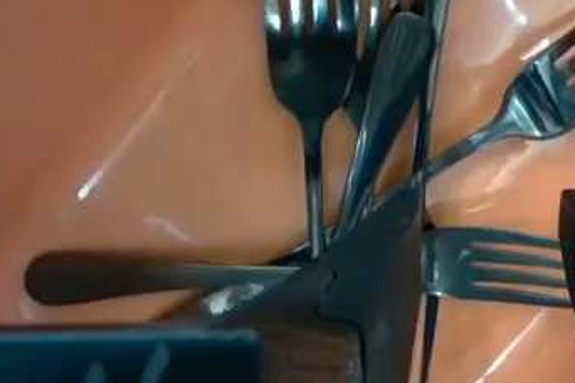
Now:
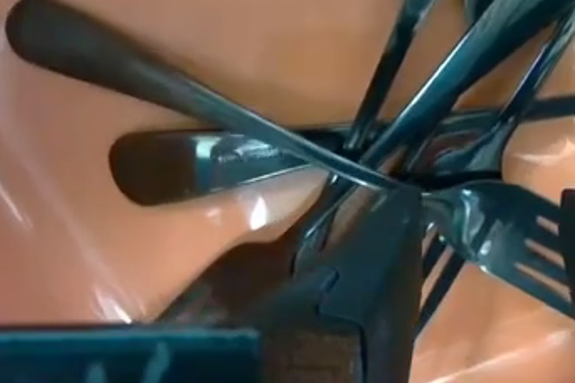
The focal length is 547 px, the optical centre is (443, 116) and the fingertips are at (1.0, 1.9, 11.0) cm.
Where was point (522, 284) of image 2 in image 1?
[487, 296]
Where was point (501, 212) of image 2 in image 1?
[442, 249]
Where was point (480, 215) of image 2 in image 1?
[429, 263]
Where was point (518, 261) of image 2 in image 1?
[476, 280]
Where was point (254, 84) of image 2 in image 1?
[232, 245]
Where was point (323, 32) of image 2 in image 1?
[258, 184]
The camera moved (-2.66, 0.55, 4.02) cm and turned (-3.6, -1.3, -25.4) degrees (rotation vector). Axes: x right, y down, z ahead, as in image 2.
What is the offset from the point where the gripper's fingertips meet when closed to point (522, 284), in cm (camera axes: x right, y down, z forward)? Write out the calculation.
Match in image 1: (487, 296)
Lens distortion: small
Without the rotation = (487, 296) rotated by (3.6, 1.3, 25.4) degrees = (426, 264)
Disparity in x = 426 - 522 = -96 px
Pixels from centre = 426 - 443 = -17 px
Depth = (focal length * move right - pixels from centre * move ahead) / disparity = (547 * (-2.66) - (-17) * 4.02) / (-96) = (-1455.02 - (-68.34)) / (-96) = -1386.68 / (-96) = 14.4 cm
Right of the camera = (x - centre x) * depth / focal length = (522 - 443) * 14.4 / 547 = 2.1 cm
Down from the camera = (y - centre y) * depth / focal length = (284 - 116) * 14.4 / 547 = 4.4 cm
Offset = (right, down, depth) - fingertips = (2.1, 4.4, 14.4) - (1.0, 1.9, 11.0) = (1.1, 2.5, 3.4) cm
Between the fingers? no
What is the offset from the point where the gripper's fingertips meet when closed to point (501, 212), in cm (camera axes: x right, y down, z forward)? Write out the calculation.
Match in image 1: (442, 249)
Lens distortion: small
Without the rotation = (442, 249) rotated by (3.6, 1.3, 25.4) degrees = (405, 204)
Disparity in x = 405 - 501 = -96 px
Pixels from centre = 405 - 443 = -38 px
Depth = (focal length * move right - pixels from centre * move ahead) / disparity = (547 * (-2.66) - (-38) * 4.02) / (-96) = (-1455.02 - (-152.76)) / (-96) = -1302.26 / (-96) = 13.6 cm
Right of the camera = (x - centre x) * depth / focal length = (501 - 443) * 13.6 / 547 = 1.4 cm
Down from the camera = (y - centre y) * depth / focal length = (212 - 116) * 13.6 / 547 = 2.4 cm
Offset = (right, down, depth) - fingertips = (1.4, 2.4, 13.6) - (1.0, 1.9, 11.0) = (0.4, 0.5, 2.6) cm
Between the fingers? no
